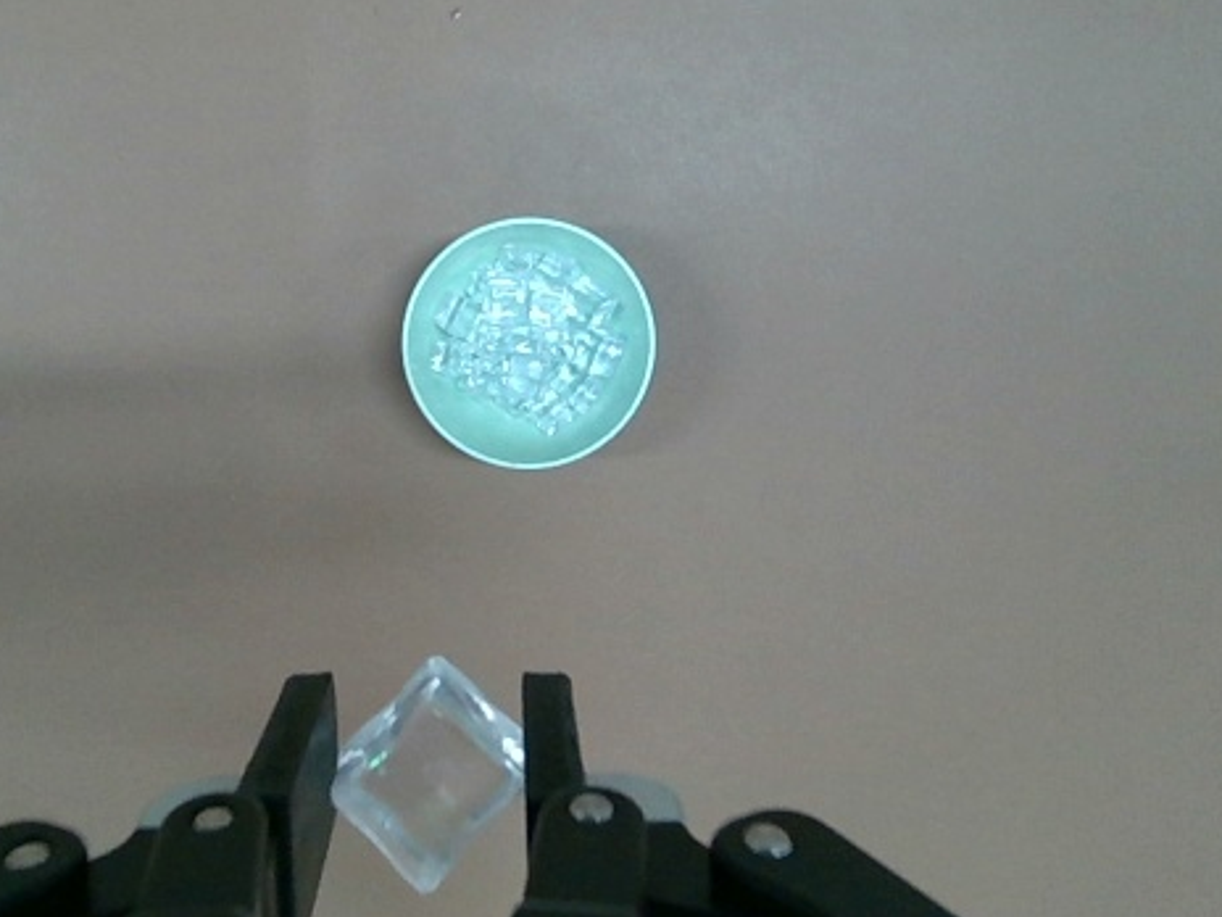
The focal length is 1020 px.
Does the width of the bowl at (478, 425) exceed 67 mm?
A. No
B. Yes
B

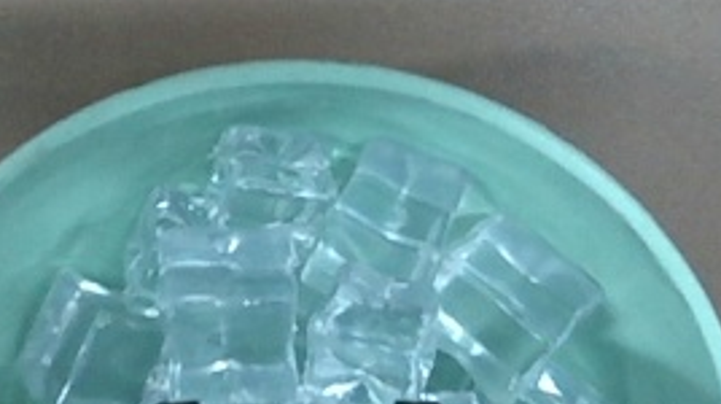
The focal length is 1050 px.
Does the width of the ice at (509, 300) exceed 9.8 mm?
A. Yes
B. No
A

